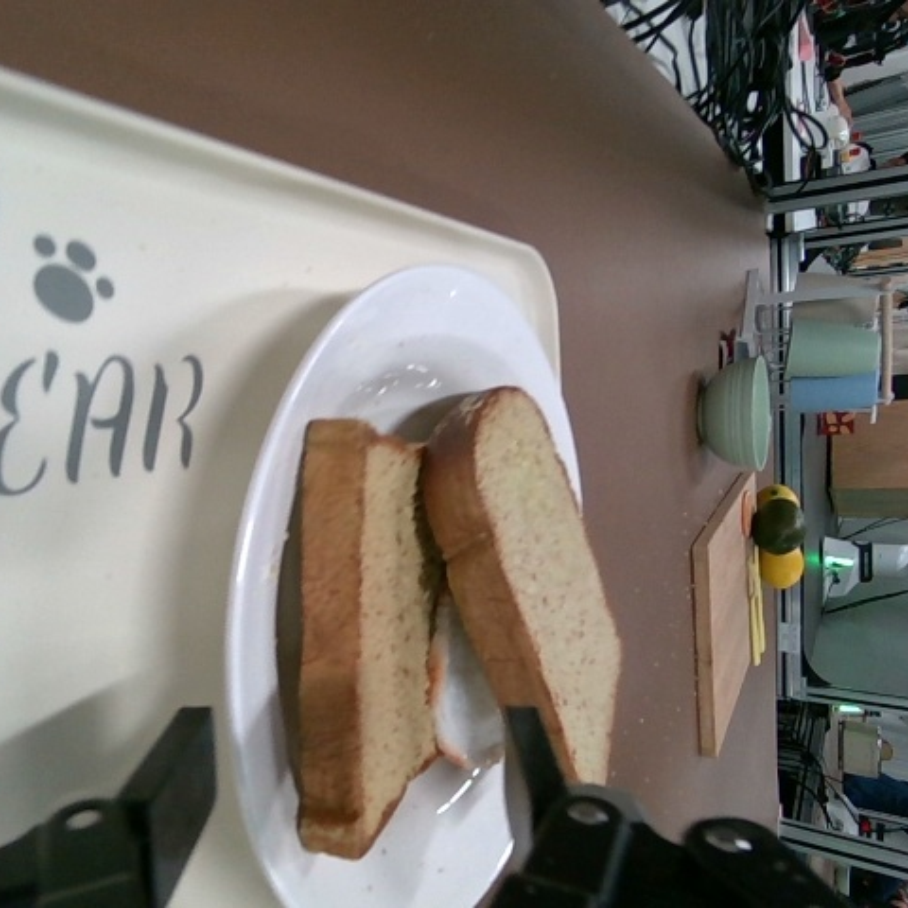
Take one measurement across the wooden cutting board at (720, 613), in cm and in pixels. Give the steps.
Actual size: about 28.0 cm
Endpoints: (716, 753), (725, 496)
Apparent size = sqrt((725 - 716)^2 + (753 - 496)^2) = 257 px
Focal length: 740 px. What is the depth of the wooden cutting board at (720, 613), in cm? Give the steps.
Distance from the camera = focal length * actual size / apparent size = 740 * 28.0 / 257 = 80.6 cm
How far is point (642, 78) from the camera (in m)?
0.574
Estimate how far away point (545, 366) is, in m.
0.310
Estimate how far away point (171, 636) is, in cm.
18.9
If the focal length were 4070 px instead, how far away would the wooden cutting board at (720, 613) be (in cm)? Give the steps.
Distance from the camera = focal length * actual size / apparent size = 4070 * 28.0 / 257 = 443.4 cm
